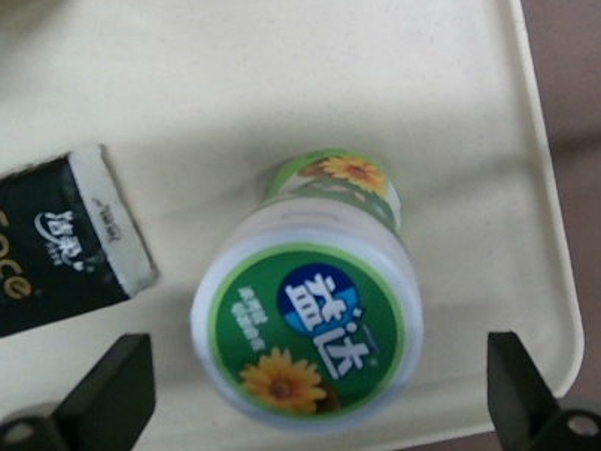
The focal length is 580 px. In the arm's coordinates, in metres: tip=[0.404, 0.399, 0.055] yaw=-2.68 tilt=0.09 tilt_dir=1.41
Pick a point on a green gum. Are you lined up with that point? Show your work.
Green gum: at (307, 323)
Going straight down, the gripper lands at: (325, 338)
Offset right in the image ≈ -0.001 m
Offset up in the image ≈ 0.016 m
Image right, in the arm's axes = (cos(yaw), sin(yaw)) = (cos(-2.68), sin(-2.68)) = (-0.895, -0.445)
Image up, in the arm's axes = (-sin(yaw), cos(yaw)) = (0.445, -0.895)
Move = offset right * image right + offset up * image up = -0.001 * (-0.895, -0.445) + 0.016 * (0.445, -0.895) = (0.008, -0.014) m
New position = tip + move = (0.404, 0.399) + (0.008, -0.014) = (0.412, 0.385) m
Distance to move = sqrt(0.008^2 + (-0.014)^2) = 0.016 m
Lined up (within 0.02 m)? 0.016 < 0.02, so yes
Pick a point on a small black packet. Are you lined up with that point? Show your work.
Small black packet: at (15, 266)
Going straight down, the gripper lands at: (325, 338)
Offset right in the image ≈ -0.106 m
Offset up in the image ≈ 0.007 m
Image right, in the arm's axes = (cos(yaw), sin(yaw)) = (cos(-2.68), sin(-2.68)) = (-0.895, -0.445)
Image up, in the arm's axes = (-sin(yaw), cos(yaw)) = (0.445, -0.895)
Move = offset right * image right + offset up * image up = -0.106 * (-0.895, -0.445) + 0.007 * (0.445, -0.895) = (0.098, 0.041) m
New position = tip + move = (0.404, 0.399) + (0.098, 0.041) = (0.502, 0.440) m
Distance to move = sqrt(0.098^2 + 0.041^2) = 0.106 m
Lined up (within 0.02 m)? 0.106 >= 0.02, so no
